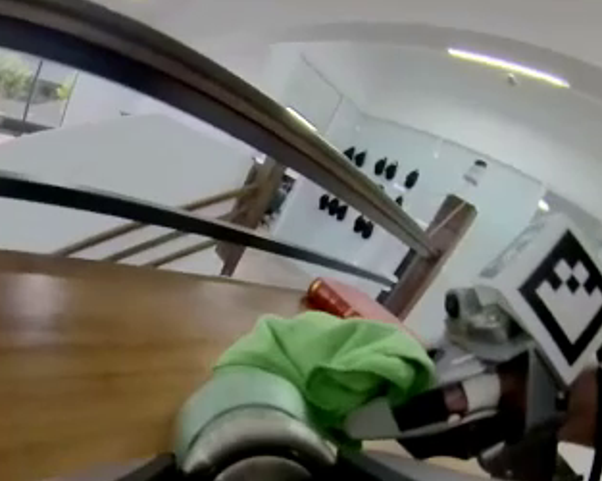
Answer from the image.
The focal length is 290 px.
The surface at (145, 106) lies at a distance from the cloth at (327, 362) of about 5.39 m.
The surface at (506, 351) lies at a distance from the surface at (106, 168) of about 1.90 m.
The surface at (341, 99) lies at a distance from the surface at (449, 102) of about 1.31 m.
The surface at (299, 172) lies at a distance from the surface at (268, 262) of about 2.98 m.
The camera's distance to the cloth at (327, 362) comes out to 0.15 m.
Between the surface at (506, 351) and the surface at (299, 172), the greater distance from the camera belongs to the surface at (299, 172).
